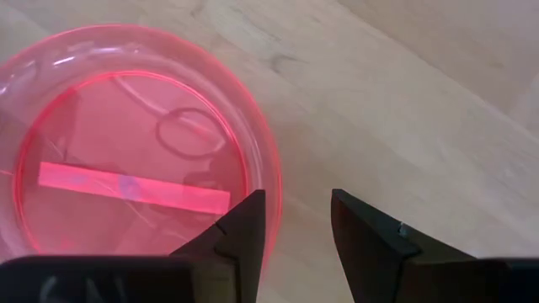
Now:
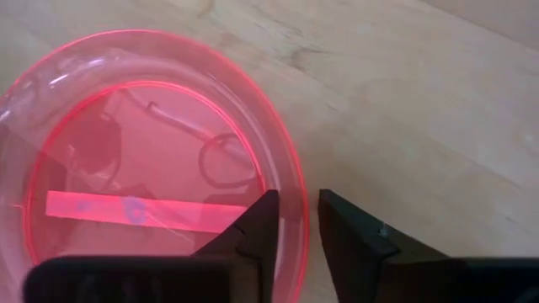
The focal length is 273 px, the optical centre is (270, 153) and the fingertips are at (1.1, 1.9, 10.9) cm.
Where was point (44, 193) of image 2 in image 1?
[36, 164]
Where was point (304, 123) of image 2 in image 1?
[277, 117]
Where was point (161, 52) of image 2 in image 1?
[159, 49]
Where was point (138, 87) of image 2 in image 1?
[131, 75]
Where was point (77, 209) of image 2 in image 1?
[69, 181]
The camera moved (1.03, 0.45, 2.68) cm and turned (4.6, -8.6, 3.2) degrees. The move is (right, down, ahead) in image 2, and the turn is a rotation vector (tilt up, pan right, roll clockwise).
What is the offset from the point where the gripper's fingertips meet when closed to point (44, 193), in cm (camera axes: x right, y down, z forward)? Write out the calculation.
Same point in image 1: (36, 164)
Lens distortion: small
With the camera's turn undone = (36, 164) rotated by (-4.6, 8.6, -3.2) degrees = (99, 195)
Disparity in x = 99 - 44 = 55 px
Pixels from centre = 99 - 270 = -171 px
Depth = (focal length · move right - pixels from centre · move ahead) / disparity = (273 · 1.03 - (-171) · 2.68) / 55 = (281.19 - (-458.28)) / 55 = 739.47 / 55 = 13.4 cm
Right of the camera ≈ -11.3 cm
Down from the camera ≈ 2.0 cm
Offset = (right, down, depth) - fingertips = (-11.3, 2.0, 13.4) - (1.1, 1.9, 10.9) = (-12.4, 0.1, 2.5) cm
Between the fingers? no
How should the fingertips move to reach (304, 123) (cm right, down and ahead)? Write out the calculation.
Same point in image 1: (277, 117)
Lens distortion: small
With the camera's turn undone = (277, 117) rotated by (-4.6, 8.6, -3.2) degrees = (317, 137)
Disparity in y = 137 - 123 = 14 px
Pixels from centre = 137 - 153 = -16 px
Depth = (focal length · move down - pixels from centre · move ahead) / disparity = (273 · 0.45 - (-16) · 2.68) / 14 = (122.85 - (-42.88)) / 14 = 165.73 / 14 = 11.8 cm
Right of the camera = (x - centre x) · depth / focal length = (304 - 270) · 11.8 / 273 = 1.5 cm
Down from the camera = (y - centre y) · depth / focal length = (123 - 153) · 11.8 / 273 = -1.3 cm
Offset = (right, down, depth) - fingertips = (1.5, -1.3, 11.8) - (1.1, 1.9, 10.9) = (0.4, -3.2, 0.9) cm
Between the fingers? no
